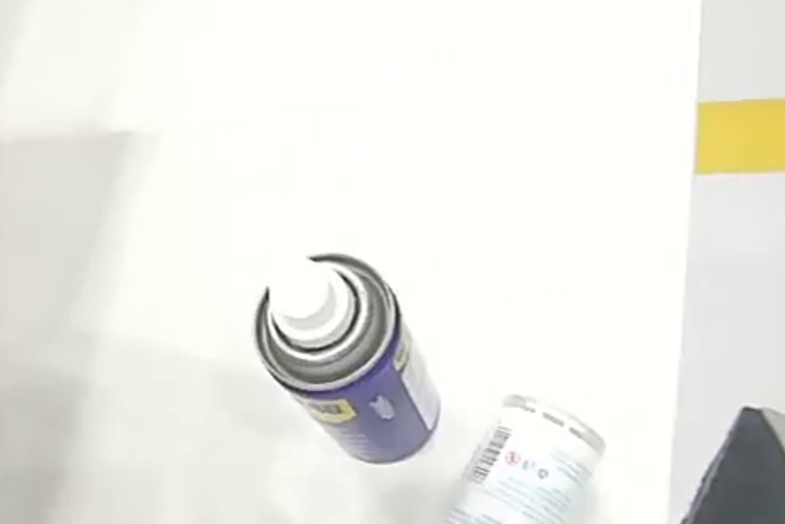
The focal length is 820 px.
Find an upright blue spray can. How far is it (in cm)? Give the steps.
Pixel: (354, 374)
Opposite edges: (301, 405), (403, 319)
Size in the image = √((403 - 301)² + (405 - 319)²) = 133 px
True size ≈ 3.9 cm
Distance from the camera = focal length · true size / size in the image = 820 · 3.9 / 133 = 24.0 cm
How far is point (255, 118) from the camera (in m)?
0.382
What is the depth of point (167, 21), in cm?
41.2
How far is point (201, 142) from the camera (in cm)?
38.7
